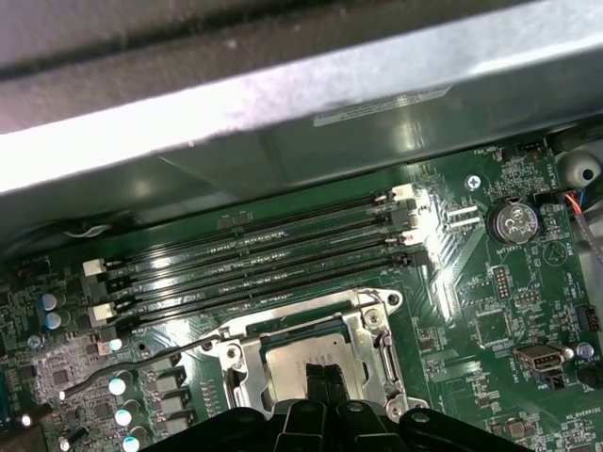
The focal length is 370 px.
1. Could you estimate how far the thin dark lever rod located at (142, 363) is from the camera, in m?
~0.18 metres.
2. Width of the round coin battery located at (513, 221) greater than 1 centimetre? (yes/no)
Yes.
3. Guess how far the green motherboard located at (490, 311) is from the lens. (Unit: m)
~0.18 metres.
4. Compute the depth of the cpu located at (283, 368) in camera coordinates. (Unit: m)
~0.18 metres.
